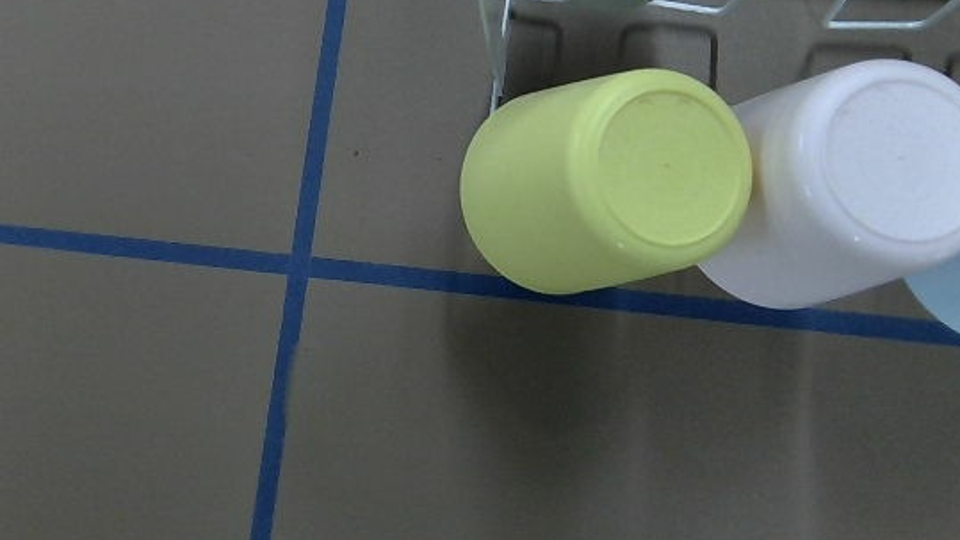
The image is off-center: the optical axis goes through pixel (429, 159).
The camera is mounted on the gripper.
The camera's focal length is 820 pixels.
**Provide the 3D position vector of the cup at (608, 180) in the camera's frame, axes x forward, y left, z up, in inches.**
(8.9, -1.9, -0.2)

